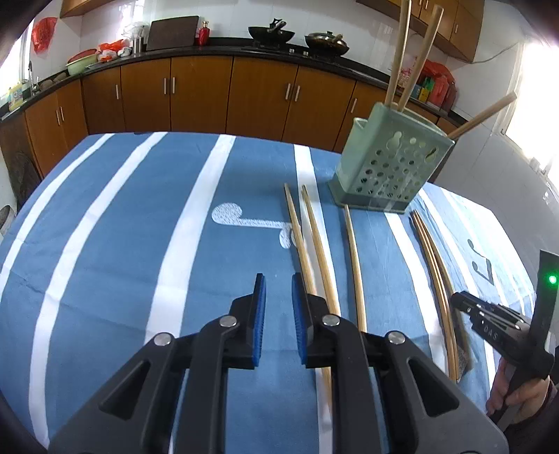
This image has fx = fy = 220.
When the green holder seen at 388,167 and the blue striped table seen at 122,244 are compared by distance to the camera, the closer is the blue striped table.
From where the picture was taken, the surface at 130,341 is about 11.9 cm away.
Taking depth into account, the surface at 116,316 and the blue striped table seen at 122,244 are 7.6 cm apart.
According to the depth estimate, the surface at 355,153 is 23.3 cm from the camera.
